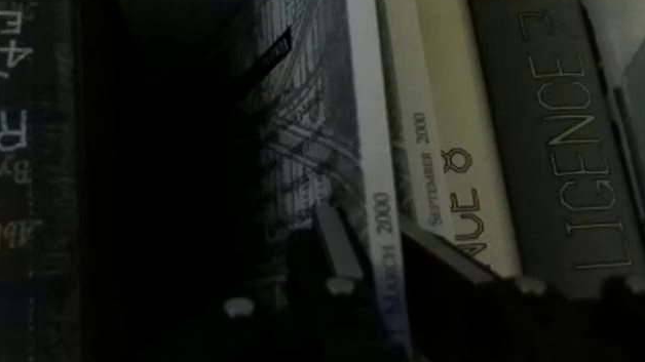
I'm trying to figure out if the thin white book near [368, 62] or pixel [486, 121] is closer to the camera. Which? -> It's the thin white book near [368, 62].
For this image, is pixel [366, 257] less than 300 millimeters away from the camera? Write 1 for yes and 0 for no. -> 1
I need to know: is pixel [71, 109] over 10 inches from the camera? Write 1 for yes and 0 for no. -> 0
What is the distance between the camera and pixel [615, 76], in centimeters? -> Around 25.0 centimeters.
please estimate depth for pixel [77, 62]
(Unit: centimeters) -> 16.9 centimeters.
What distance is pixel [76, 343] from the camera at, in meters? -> 0.145 meters or so.
